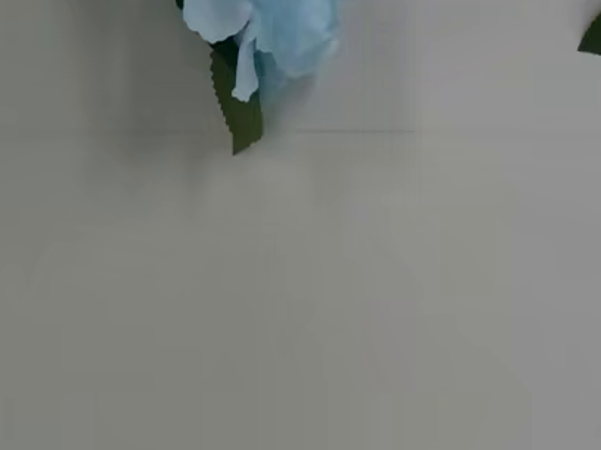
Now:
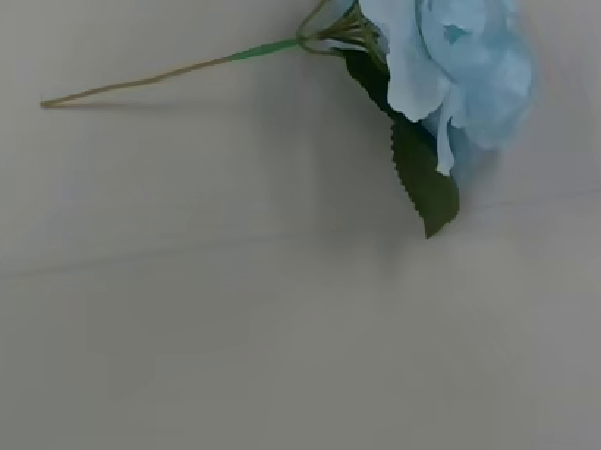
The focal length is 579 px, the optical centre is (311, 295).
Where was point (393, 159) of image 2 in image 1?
[211, 67]
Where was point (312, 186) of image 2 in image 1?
[123, 84]
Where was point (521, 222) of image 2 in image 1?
[321, 151]
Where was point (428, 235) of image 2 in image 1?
[235, 152]
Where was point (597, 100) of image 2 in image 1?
[408, 42]
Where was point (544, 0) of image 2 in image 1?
out of view
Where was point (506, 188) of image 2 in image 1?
[312, 116]
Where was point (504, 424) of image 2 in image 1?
[279, 335]
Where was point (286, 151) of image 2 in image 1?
[99, 41]
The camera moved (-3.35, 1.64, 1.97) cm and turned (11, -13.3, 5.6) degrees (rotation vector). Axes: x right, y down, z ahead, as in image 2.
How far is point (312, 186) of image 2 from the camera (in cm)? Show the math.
Match in image 1: (123, 84)
Lens distortion: small
Without the rotation = (123, 84) rotated by (-11, 13.3, -5.6) degrees = (256, 221)
Disparity in x = 256 - 312 = -56 px
Pixels from centre = 256 - 311 = -55 px
Depth = (focal length * move right - pixels from centre * move ahead) / disparity = (579 * (-3.35) - (-55) * 1.97) / (-56) = (-1939.65 - (-108.35)) / (-56) = -1831.3 / (-56) = 32.7 cm
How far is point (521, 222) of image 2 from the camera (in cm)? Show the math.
Match in image 1: (321, 151)
Lens distortion: small
Without the rotation = (321, 151) rotated by (-11, 13.3, -5.6) degrees = (447, 256)
Disparity in x = 447 - 521 = -74 px
Pixels from centre = 447 - 311 = 136 px
Depth = (focal length * move right - pixels from centre * move ahead) / disparity = (579 * (-3.35) - 136 * 1.97) / (-74) = (-1939.65 - 267.92) / (-74) = -2207.57 / (-74) = 29.8 cm
